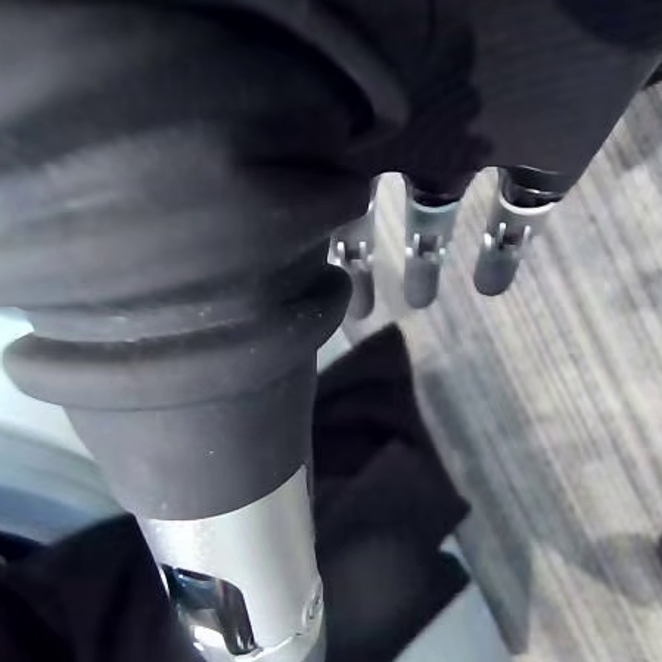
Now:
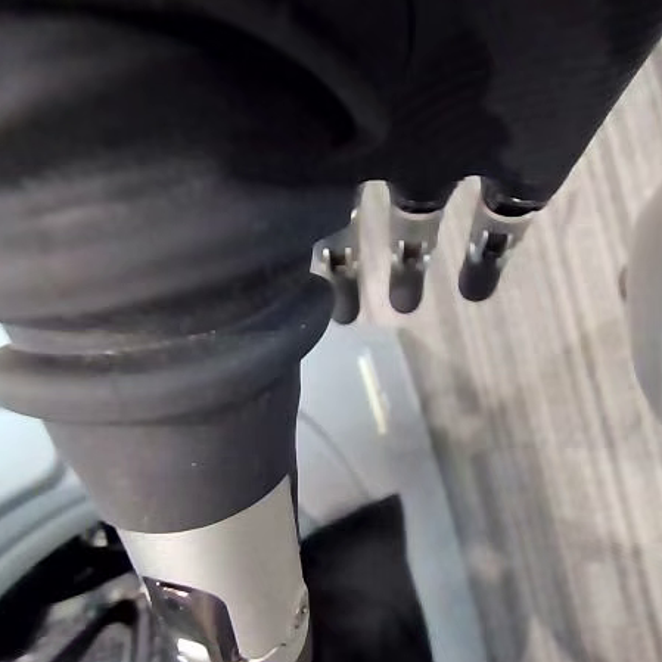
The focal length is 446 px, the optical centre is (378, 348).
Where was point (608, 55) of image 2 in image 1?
on the gripper
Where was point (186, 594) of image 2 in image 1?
on the gripper
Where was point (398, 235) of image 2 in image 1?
moved
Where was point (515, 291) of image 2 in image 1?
hidden
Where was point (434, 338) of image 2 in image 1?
hidden
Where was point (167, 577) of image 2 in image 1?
on the gripper
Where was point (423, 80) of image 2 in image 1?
on the gripper
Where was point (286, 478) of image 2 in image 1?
on the gripper
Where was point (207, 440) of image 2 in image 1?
on the gripper
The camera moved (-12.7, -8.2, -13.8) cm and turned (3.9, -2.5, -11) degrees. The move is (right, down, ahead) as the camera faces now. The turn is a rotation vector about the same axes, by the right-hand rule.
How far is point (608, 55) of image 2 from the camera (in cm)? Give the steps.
Match in image 1: it moves with the camera, so can't triangulate
Depth ≈ 6.7 cm
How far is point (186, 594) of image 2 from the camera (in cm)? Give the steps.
Match in image 1: it moves with the camera, so can't triangulate
Depth ≈ 8.0 cm
